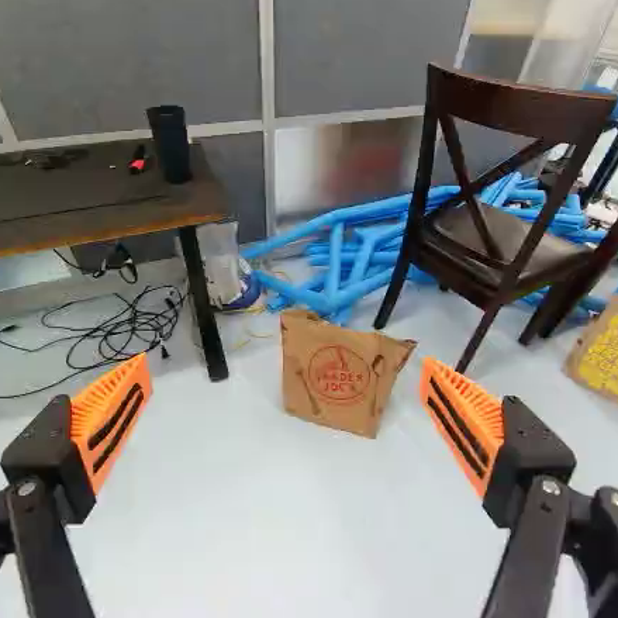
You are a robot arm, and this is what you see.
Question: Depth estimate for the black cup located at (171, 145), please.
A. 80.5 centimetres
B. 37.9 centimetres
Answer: A

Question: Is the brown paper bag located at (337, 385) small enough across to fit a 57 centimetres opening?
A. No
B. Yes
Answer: B

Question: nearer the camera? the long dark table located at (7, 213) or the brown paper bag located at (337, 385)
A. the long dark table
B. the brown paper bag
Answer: A

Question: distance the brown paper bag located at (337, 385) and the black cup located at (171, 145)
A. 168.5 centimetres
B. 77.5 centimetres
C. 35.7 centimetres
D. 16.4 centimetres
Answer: B

